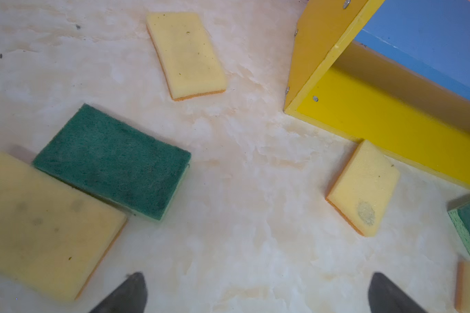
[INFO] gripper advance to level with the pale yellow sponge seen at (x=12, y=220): 7.8 cm
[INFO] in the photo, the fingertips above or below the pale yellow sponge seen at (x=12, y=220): Below
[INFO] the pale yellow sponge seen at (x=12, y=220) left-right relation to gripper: Left
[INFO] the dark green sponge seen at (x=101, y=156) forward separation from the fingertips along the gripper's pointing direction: 13.2 cm
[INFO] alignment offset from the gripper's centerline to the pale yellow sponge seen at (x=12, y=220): Left by 18.4 cm, down by 3.4 cm
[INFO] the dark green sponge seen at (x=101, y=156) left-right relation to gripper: Left
